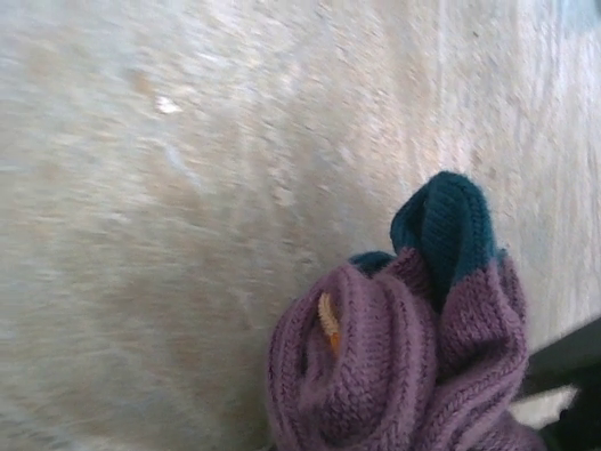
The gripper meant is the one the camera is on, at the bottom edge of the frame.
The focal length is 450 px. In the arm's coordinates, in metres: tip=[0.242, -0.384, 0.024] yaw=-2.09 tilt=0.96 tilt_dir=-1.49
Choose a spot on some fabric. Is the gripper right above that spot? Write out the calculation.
Fabric: at (379, 405)
Where the gripper would land: (312, 414)
Gap right in the picture ≈ -0.021 m (as if seen from straight overhead; perspective puts the point's pixel right of the landing spot)
Gap up in the picture ≈ 0.013 m
Picture right, in the arm's axes = (cos(yaw), sin(yaw)) = (cos(-2.09), sin(-2.09)) = (-0.496, -0.868)
Picture up, in the arm's axes = (-sin(yaw), cos(yaw)) = (0.868, -0.496)
Move = gap right × picture right + gap up × picture up = -0.021 × (-0.496, -0.868) + 0.013 × (0.868, -0.496) = (0.022, 0.012) m
Target = tip + move = (0.242, -0.384) + (0.022, 0.012) = (0.264, -0.372) m
Length of the move = √(0.022² + 0.012²) = 0.025 m
Lined up (within 0.02 m)? 0.025 ≥ 0.02, so no
